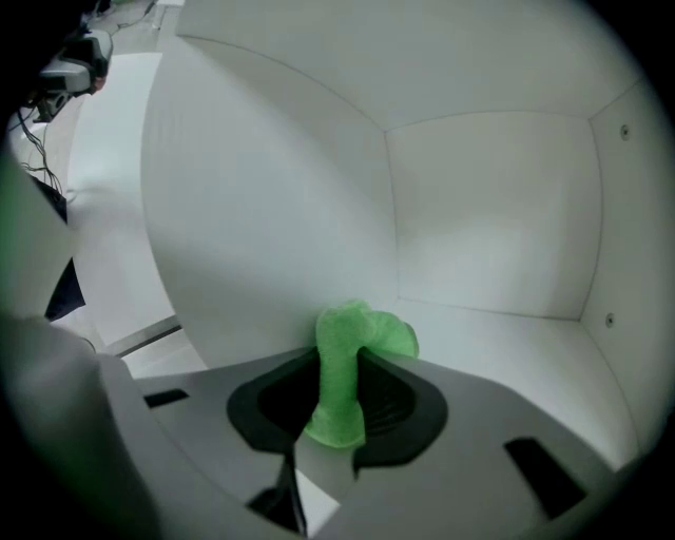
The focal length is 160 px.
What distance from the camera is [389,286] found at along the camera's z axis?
22.1 cm

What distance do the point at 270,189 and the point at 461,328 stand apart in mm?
230

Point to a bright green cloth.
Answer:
(349,354)

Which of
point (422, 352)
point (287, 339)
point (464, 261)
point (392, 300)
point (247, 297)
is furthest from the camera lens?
point (392, 300)

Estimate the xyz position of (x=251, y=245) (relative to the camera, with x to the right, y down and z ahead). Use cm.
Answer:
(-4.5, -1.2, 7.4)

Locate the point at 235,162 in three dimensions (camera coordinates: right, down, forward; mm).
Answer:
(-50, -51, 60)

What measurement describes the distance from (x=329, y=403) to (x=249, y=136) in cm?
17.0

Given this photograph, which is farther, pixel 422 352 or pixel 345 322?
pixel 422 352

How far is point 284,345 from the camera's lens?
96mm

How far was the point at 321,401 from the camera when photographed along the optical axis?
9.4 centimetres

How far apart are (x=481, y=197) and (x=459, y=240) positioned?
0.061 m

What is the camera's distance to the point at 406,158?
17.8 centimetres

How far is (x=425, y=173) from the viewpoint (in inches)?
6.81

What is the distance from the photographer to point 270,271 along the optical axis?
0.085 metres

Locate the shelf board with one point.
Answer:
[507, 347]

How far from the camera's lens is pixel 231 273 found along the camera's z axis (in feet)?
0.224

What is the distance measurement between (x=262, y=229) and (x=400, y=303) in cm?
22.6

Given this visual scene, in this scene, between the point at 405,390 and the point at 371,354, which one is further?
the point at 371,354

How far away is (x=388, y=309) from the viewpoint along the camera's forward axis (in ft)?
0.740
